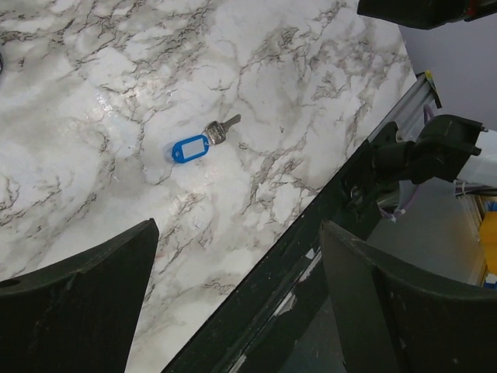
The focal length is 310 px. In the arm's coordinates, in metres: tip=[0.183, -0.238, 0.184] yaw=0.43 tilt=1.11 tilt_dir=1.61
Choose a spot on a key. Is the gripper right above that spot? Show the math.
Key: pixel (216, 130)
Going straight down, the gripper lands at: (134, 225)
Error right in the picture ≈ 0.086 m
Error up in the picture ≈ 0.105 m
Picture right, in the arm's axes = (cos(yaw), sin(yaw)) = (cos(0.43), sin(0.43)) = (0.909, 0.417)
Picture up, in the arm's axes = (-sin(yaw), cos(yaw)) = (-0.417, 0.909)
Move = error right * picture right + error up * picture up = 0.086 * (0.909, 0.417) + 0.105 * (-0.417, 0.909) = (0.034, 0.131) m
Target = tip + move = (0.183, -0.238) + (0.034, 0.131) = (0.217, -0.107) m
Distance to move = sqrt(0.034^2 + 0.131^2) = 0.135 m
Lined up (within 0.02 m)? 0.135 >= 0.02, so no
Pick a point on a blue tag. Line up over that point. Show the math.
Blue tag: pixel (189, 149)
Going straight down, the gripper lands at: (134, 225)
Error right in the picture ≈ 0.052 m
Error up in the picture ≈ 0.078 m
Picture right, in the arm's axes = (cos(yaw), sin(yaw)) = (cos(0.43), sin(0.43)) = (0.909, 0.417)
Picture up, in the arm's axes = (-sin(yaw), cos(yaw)) = (-0.417, 0.909)
Move = error right * picture right + error up * picture up = 0.052 * (0.909, 0.417) + 0.078 * (-0.417, 0.909) = (0.015, 0.093) m
Target = tip + move = (0.183, -0.238) + (0.015, 0.093) = (0.198, -0.145) m
Distance to move = sqrt(0.015^2 + 0.093^2) = 0.094 m
Already lined up (within 0.02 m)? 0.094 >= 0.02, so no
